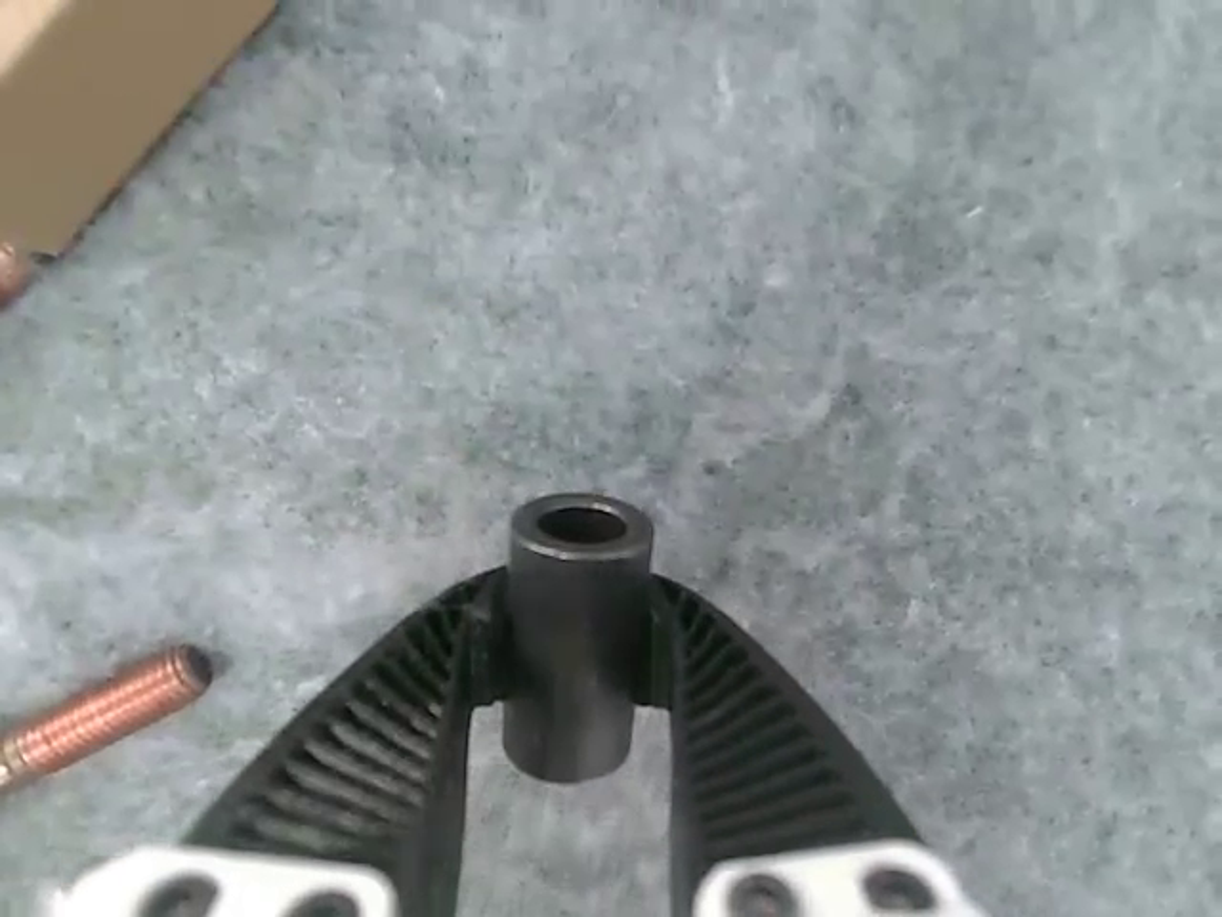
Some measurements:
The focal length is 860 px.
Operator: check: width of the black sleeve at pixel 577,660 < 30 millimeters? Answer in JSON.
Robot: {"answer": true}
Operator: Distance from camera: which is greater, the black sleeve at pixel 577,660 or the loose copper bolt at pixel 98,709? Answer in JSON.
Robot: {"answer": "loose copper bolt"}
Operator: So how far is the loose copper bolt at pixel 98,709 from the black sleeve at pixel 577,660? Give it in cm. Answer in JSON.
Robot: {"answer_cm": 8.1}
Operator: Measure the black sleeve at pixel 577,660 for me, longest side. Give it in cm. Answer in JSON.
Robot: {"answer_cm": 4.0}
